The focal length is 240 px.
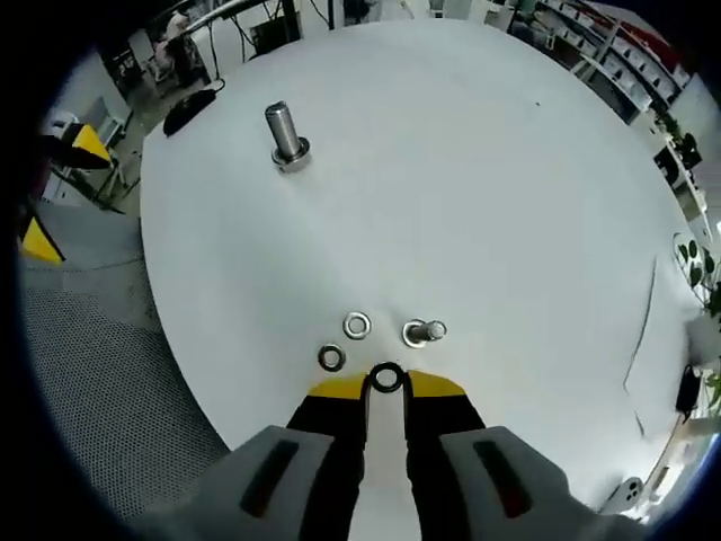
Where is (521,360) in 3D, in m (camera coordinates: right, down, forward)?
(0.114, 0.072, 0.155)

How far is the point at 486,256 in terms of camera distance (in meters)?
0.179

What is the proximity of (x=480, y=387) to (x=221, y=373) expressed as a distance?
202 mm

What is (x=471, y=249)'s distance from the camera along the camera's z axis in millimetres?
180

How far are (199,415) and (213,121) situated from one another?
0.371m

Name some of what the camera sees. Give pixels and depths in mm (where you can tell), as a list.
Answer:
- small stud [424, 333]
- washer [386, 378]: 131 mm

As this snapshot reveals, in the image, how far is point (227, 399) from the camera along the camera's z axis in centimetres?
14.1

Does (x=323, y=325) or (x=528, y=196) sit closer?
(x=323, y=325)

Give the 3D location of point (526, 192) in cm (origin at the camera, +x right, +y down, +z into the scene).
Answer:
(15.2, -7.9, 20.0)

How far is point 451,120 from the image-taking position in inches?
8.92

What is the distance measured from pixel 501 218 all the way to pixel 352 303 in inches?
5.85

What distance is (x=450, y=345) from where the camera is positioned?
159 mm

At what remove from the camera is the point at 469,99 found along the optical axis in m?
0.244

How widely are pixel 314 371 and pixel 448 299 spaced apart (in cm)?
10.9

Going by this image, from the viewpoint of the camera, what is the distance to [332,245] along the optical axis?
0.588 feet

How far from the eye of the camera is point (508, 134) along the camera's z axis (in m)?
0.226

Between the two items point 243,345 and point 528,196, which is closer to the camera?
point 243,345
